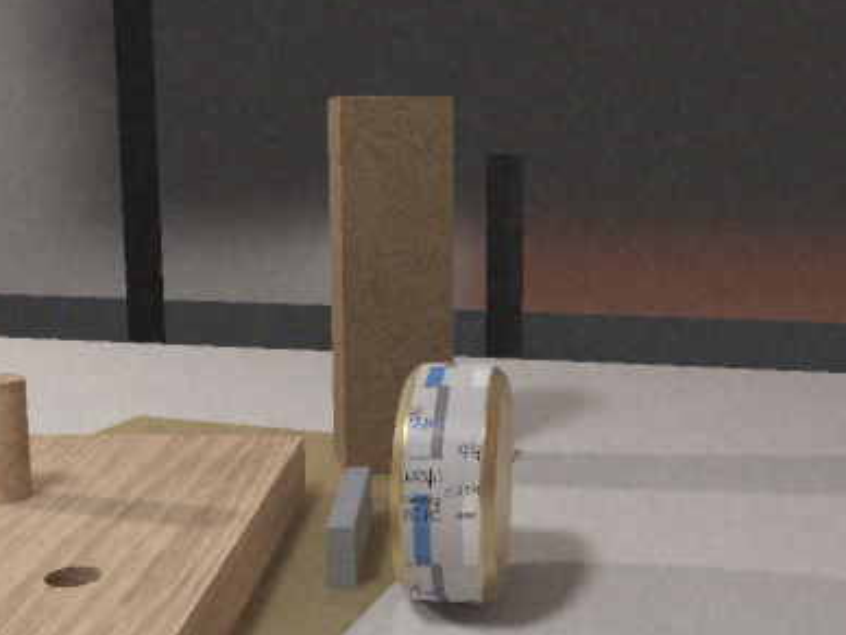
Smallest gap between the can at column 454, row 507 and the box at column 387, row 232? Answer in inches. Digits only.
4.0
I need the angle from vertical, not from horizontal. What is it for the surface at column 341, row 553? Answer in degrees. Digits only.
0
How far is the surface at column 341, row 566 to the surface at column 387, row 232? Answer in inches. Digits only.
7.1
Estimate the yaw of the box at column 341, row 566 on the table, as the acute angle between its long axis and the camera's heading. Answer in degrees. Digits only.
2
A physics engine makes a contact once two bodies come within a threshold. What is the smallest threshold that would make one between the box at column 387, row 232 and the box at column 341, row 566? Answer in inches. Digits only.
2.5
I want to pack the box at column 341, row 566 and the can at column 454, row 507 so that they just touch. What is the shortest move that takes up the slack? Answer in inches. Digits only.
0.8
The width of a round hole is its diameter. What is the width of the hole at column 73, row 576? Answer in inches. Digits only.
0.7
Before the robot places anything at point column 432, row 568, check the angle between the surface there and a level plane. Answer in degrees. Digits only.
64
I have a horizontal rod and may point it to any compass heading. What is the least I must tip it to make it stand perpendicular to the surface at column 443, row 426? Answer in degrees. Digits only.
42
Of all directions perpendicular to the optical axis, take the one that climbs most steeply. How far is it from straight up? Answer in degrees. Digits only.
9
